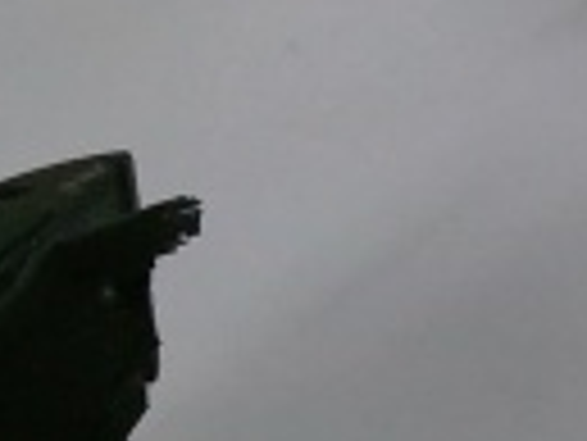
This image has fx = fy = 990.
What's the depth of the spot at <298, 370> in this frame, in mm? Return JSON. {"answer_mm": 185}
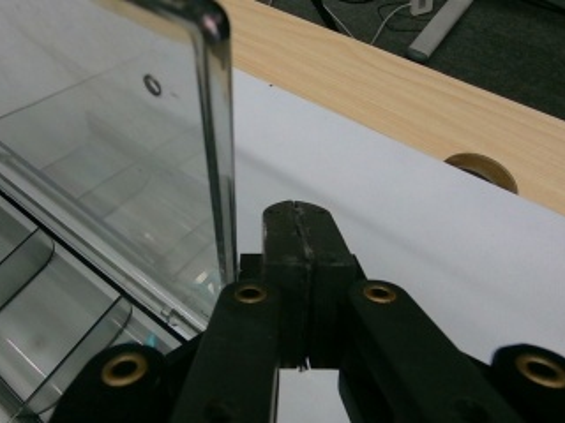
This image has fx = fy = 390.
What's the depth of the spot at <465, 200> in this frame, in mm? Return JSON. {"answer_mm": 221}
